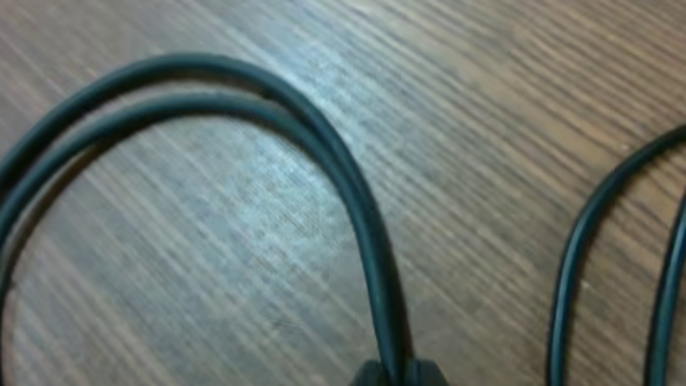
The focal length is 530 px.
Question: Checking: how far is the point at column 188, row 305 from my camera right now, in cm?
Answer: 11.6 centimetres, roughly.

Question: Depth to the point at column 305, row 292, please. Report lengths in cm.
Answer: I'd estimate 11.2 centimetres.

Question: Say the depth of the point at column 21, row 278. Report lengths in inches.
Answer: Close to 5.0 inches.

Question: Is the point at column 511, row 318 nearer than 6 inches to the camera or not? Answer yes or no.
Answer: Yes

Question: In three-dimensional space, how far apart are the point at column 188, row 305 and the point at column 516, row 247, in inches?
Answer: Around 2.8 inches, point to point.

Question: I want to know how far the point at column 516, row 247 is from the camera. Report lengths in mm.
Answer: Estimated at 106 millimetres.

